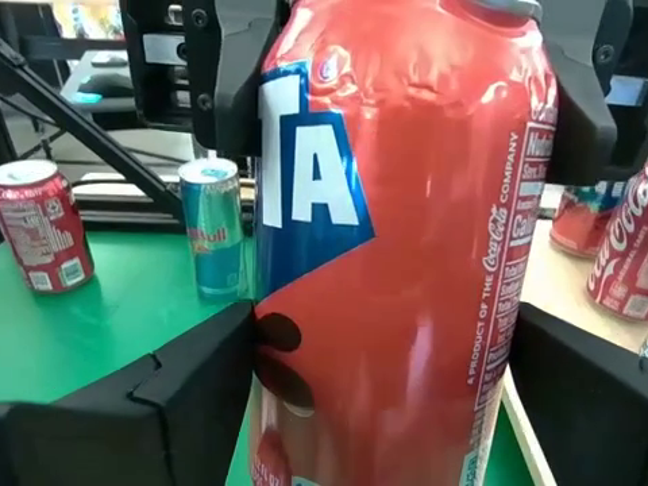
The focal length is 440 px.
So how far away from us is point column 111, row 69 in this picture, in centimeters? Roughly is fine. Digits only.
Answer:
103
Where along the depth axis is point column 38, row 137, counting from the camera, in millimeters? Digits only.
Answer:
2807
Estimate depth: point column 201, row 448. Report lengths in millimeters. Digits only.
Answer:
75
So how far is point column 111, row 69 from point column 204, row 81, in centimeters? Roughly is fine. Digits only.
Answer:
102
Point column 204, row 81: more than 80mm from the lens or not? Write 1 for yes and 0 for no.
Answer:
1
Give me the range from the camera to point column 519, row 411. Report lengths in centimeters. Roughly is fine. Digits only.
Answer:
30
